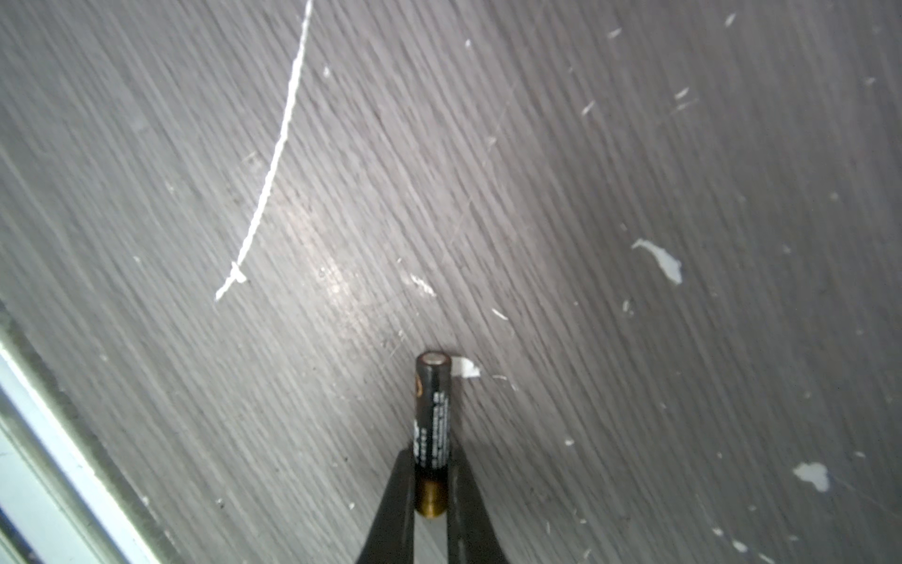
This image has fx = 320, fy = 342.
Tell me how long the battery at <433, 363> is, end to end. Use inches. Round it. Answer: 2in
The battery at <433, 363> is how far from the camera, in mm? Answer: 84mm
